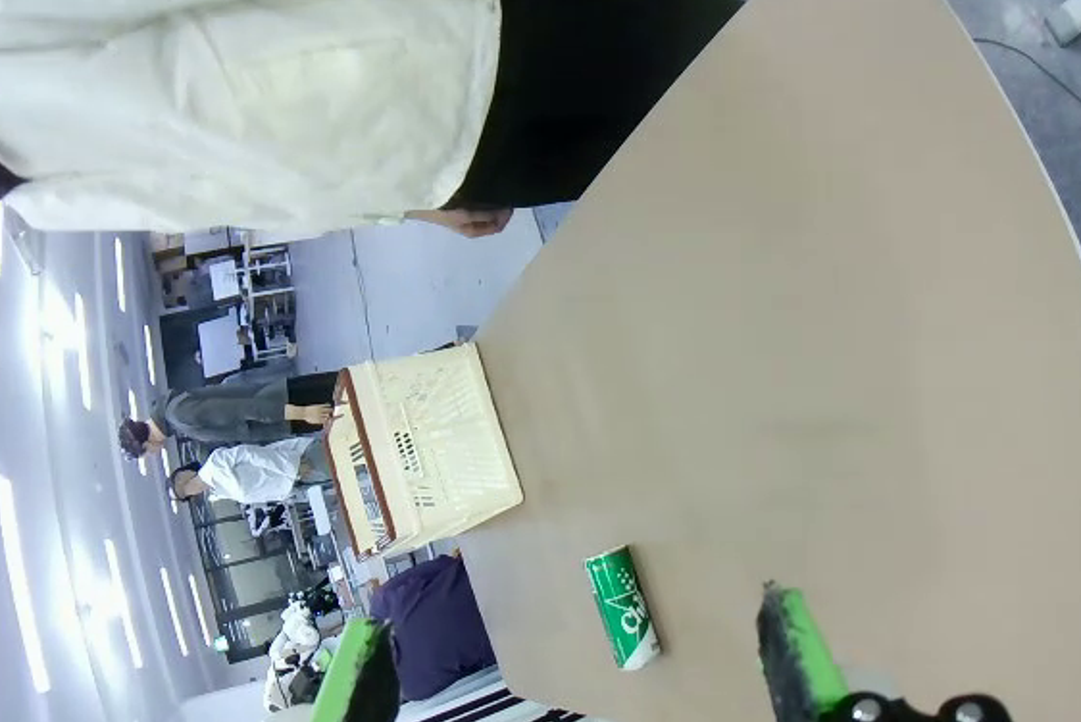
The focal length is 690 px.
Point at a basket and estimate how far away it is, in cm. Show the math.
Position in the image: (418, 451)
Edges: (392, 360), (444, 535)
Apparent span = √((444 − 392)² + (535 − 360)²) = 183 px
True span ≈ 26.3 cm
Depth = focal length × true span ÷ apparent span = 690 × 26.3 ÷ 183 = 99.2 cm
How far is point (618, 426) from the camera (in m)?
0.74
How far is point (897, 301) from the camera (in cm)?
41.3
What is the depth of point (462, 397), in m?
1.00
